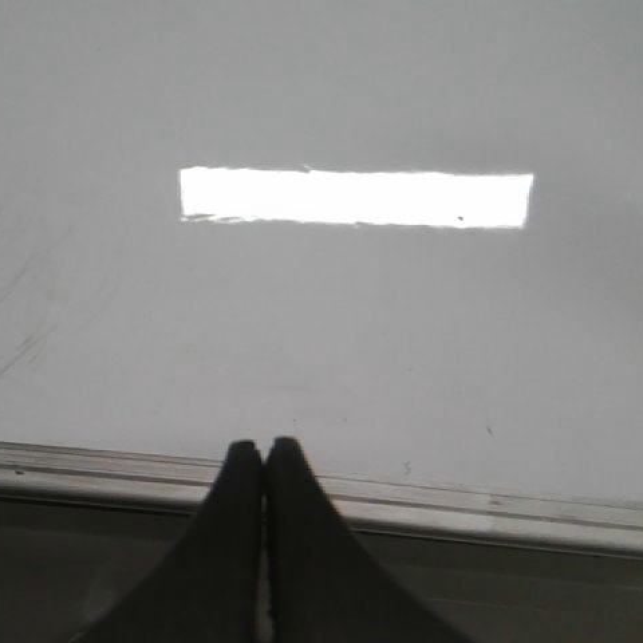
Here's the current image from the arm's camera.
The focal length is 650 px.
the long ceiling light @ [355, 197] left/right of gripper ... right
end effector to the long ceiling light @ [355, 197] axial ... 8.3 inches
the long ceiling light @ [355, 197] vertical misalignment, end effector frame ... up by 0.4 inches
